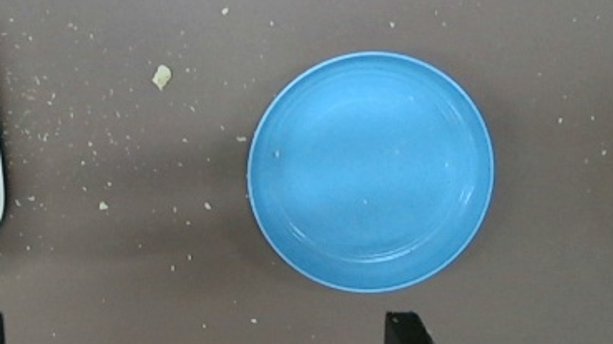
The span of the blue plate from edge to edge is 19.8cm.
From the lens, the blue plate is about 53.7cm away.
